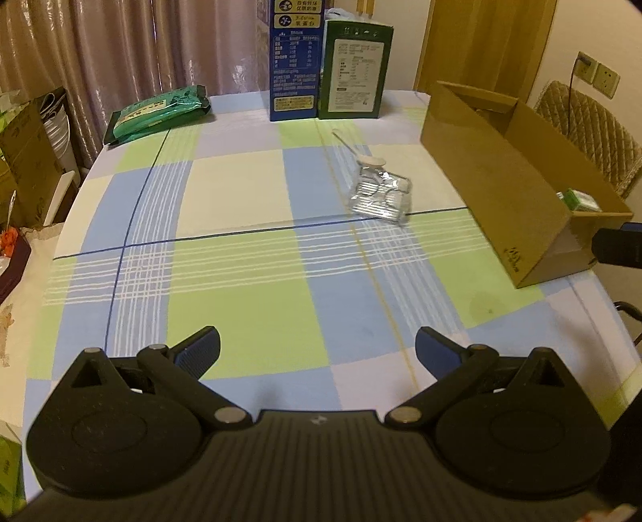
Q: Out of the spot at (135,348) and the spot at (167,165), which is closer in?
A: spot at (135,348)
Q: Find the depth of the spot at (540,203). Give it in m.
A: 0.256
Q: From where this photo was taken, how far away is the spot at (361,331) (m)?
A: 0.273
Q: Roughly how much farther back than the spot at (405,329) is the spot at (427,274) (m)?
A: 0.047
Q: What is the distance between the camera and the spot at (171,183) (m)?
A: 0.392
